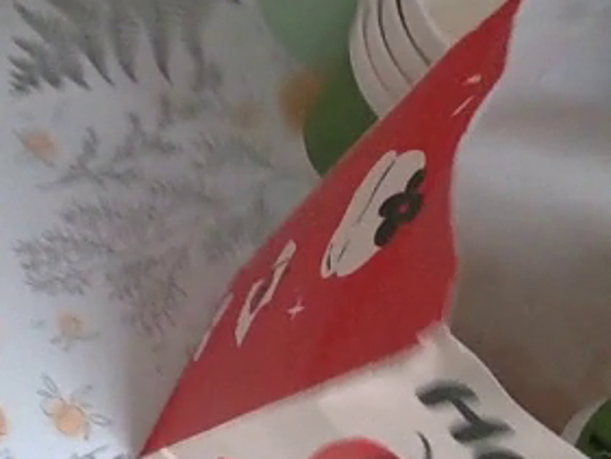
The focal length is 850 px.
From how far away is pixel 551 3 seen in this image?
217 millimetres

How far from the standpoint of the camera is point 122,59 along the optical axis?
438mm

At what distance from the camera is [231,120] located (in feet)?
1.473

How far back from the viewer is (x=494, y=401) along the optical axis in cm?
15.1

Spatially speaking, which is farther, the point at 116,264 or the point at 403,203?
the point at 116,264

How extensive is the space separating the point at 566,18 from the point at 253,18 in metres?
0.280

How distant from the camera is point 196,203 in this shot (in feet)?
1.401

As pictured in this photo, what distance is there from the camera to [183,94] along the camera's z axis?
0.444 metres

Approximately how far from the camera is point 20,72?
41.5 centimetres

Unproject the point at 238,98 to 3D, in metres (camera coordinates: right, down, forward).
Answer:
(-0.037, -0.071, 0.455)

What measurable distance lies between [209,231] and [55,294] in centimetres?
8.4

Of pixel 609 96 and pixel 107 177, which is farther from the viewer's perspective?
pixel 107 177

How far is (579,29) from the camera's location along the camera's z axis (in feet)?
0.726

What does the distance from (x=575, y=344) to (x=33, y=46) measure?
0.949 feet

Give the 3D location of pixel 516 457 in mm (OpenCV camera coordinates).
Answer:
(37, 41, 163)

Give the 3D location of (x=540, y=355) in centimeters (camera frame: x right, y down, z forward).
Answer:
(8.8, 4.8, 34.5)

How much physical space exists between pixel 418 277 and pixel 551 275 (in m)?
0.163

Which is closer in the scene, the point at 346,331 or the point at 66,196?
the point at 346,331

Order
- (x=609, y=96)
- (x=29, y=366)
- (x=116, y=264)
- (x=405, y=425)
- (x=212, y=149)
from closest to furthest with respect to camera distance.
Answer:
(x=405, y=425), (x=609, y=96), (x=29, y=366), (x=116, y=264), (x=212, y=149)

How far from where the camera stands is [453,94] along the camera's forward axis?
20.5 cm

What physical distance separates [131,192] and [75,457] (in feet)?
0.425

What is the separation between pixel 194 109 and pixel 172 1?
0.221 ft

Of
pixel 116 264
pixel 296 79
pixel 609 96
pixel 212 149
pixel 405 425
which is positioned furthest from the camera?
pixel 296 79
